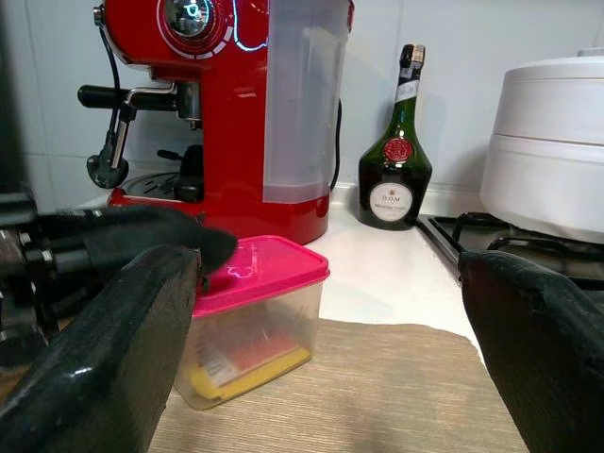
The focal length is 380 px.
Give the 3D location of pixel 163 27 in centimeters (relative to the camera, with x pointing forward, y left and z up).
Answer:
(36.3, 12.9, 18.6)

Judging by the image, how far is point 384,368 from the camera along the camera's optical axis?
0.773 feet

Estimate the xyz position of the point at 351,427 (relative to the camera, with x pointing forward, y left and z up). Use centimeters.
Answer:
(18.9, -2.7, -10.3)

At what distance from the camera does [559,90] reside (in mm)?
364

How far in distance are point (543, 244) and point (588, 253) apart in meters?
0.045

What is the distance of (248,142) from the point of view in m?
0.397

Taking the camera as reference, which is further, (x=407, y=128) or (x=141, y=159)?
(x=141, y=159)

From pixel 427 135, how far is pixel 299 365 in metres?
0.476

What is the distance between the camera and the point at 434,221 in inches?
21.53

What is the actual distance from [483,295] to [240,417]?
15.1 cm

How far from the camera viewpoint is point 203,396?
19.5 centimetres

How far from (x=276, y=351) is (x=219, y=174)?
0.241 metres

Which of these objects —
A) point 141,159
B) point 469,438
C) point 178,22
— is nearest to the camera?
point 469,438

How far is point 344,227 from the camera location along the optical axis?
1.737ft

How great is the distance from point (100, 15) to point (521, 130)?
0.447 metres

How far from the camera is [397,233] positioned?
20.47 inches

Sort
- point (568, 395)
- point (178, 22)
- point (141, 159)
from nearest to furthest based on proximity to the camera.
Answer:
point (568, 395) < point (178, 22) < point (141, 159)

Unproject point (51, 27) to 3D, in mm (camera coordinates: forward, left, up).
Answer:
(595, 386, 303)

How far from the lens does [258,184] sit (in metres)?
0.410

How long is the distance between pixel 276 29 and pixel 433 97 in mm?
317

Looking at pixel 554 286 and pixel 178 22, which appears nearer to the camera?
pixel 554 286

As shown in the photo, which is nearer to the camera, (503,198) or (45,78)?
(503,198)

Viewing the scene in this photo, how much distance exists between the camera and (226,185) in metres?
0.412
